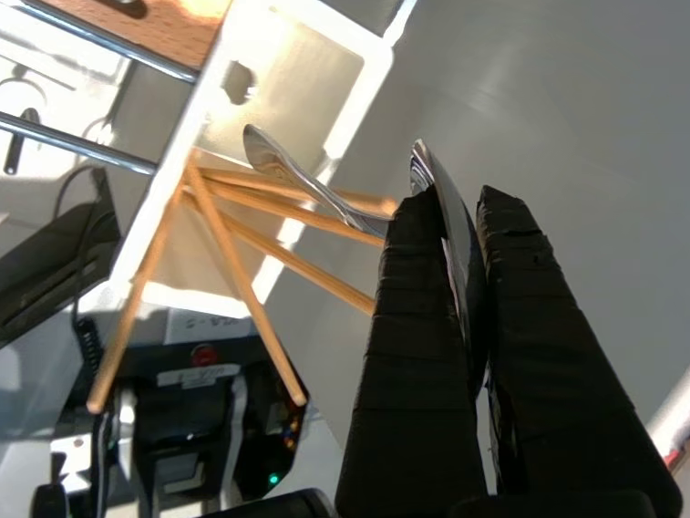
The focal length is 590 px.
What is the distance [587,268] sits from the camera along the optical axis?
0.658 feet

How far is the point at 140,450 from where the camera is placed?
2.668 ft

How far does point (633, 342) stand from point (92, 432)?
0.736 meters

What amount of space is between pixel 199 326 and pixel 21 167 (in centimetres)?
32.1

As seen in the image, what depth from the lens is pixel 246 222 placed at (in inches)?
12.37

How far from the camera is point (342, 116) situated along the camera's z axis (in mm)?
281

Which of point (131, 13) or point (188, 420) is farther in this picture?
point (188, 420)

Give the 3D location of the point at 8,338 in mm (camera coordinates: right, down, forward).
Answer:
(-350, 83, 662)

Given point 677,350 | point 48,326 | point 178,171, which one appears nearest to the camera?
point 677,350

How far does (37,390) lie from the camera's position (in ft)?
2.252

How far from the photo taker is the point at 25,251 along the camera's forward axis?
83.9cm

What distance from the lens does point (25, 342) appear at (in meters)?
0.658

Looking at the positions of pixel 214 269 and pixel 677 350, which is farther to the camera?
pixel 214 269

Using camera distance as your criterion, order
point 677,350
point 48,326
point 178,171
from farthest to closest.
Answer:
point 48,326, point 178,171, point 677,350

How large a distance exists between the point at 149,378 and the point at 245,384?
0.139 metres

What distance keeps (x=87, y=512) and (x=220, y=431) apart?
0.613 ft

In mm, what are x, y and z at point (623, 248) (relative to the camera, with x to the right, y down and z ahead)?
(92, -4, 190)

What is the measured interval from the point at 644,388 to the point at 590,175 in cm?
7.6

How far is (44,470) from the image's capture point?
731 millimetres

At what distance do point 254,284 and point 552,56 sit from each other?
181 mm

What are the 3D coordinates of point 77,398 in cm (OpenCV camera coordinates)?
(-30.8, 16.1, 72.8)

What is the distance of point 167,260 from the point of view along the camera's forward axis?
29.0 cm
